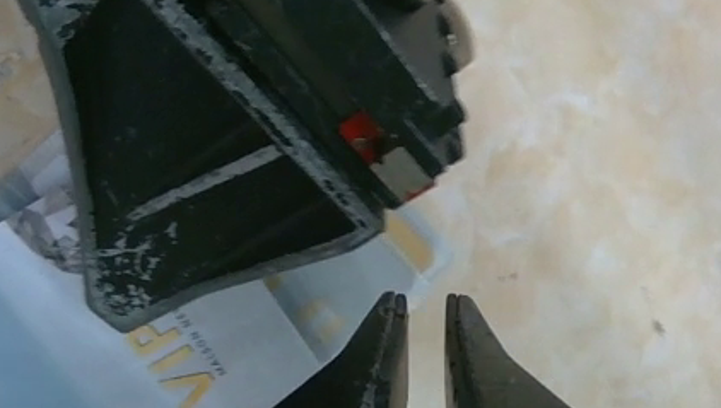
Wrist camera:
Question: Between the spot at pixel (530,86) and the spot at pixel (40,347), what's the distance in mm?
Answer: approx. 186 millimetres

Question: Which is nearer to the camera, would you say: the spot at pixel (363,91) or the spot at pixel (233,140)?
Answer: the spot at pixel (363,91)

Question: What's the depth to the spot at pixel (509,273) in mm?
Answer: approx. 258 millimetres

Question: Estimate the true distance between the spot at pixel (509,273) and the spot at pixel (19,402). Report lengths in mm.
Answer: approx. 156 millimetres

